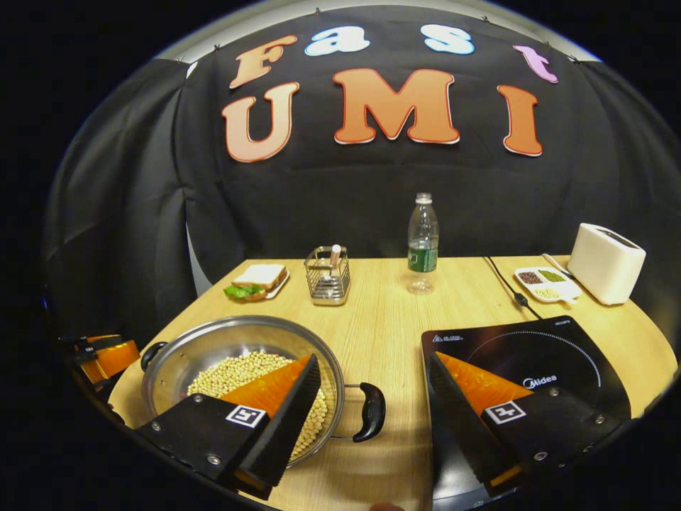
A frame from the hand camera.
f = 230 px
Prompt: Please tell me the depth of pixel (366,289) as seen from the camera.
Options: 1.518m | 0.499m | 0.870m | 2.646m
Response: 0.499m

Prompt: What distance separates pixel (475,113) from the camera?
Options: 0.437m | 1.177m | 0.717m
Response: 0.437m

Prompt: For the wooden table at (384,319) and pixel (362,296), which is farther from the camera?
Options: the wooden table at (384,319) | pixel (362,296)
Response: pixel (362,296)

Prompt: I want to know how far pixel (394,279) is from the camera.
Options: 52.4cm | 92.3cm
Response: 52.4cm

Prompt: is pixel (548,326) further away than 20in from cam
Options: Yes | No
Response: No

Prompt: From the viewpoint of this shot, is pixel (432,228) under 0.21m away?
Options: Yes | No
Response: No

